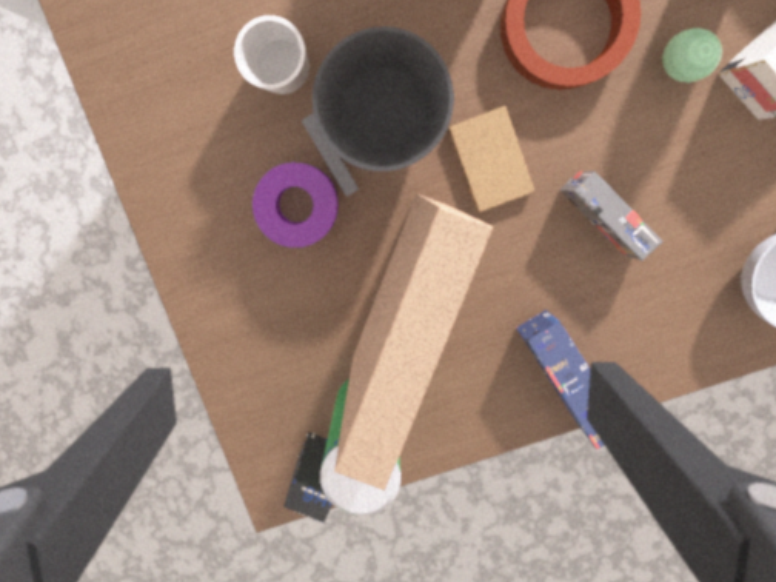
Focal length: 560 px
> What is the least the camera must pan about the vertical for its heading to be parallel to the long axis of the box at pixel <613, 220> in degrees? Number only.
43
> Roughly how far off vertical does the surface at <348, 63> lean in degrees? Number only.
10
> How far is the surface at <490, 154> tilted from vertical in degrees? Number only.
90
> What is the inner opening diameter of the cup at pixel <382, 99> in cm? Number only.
9
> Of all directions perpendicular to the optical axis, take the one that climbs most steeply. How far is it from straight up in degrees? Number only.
78
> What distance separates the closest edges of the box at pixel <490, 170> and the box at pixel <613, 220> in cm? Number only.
2
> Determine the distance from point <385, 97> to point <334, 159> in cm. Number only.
7
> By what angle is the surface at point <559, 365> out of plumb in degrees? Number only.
90
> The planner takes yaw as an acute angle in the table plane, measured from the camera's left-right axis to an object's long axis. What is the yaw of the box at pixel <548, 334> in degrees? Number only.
57
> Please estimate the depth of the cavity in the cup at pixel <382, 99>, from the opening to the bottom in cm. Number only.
7
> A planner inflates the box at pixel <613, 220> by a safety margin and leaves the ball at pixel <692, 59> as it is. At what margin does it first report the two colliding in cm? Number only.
10
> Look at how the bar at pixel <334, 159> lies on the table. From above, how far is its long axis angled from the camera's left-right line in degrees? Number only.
60
